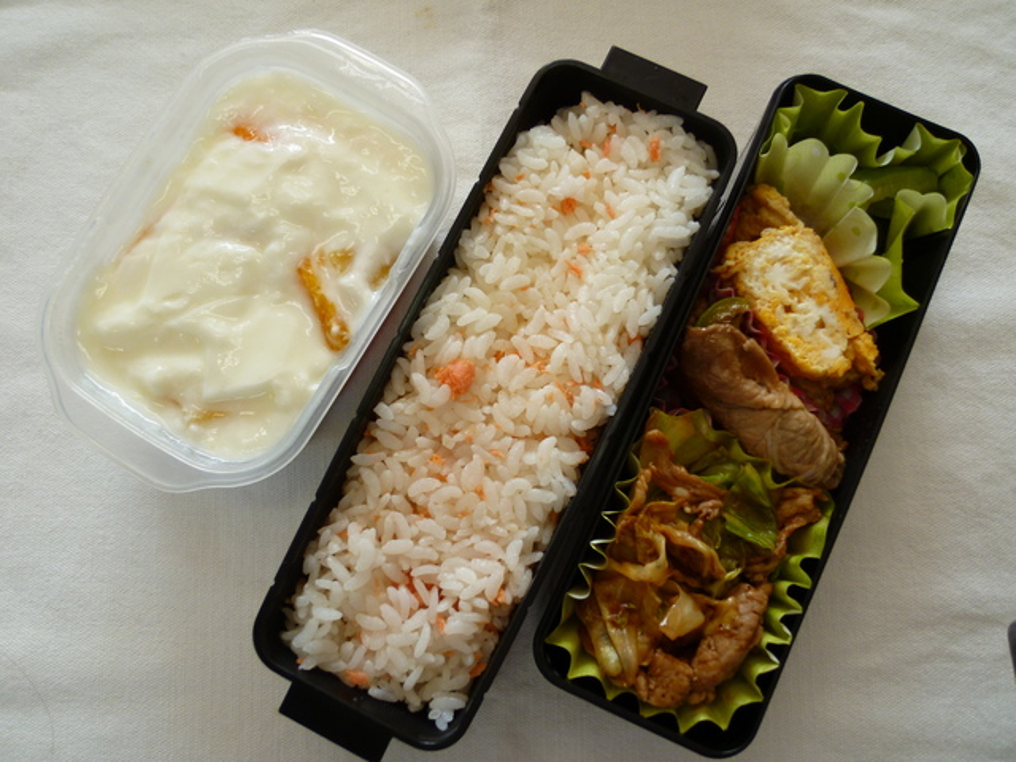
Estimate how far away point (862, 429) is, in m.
0.206
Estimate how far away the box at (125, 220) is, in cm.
23.6
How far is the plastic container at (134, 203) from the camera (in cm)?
23.6
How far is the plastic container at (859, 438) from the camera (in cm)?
22.9
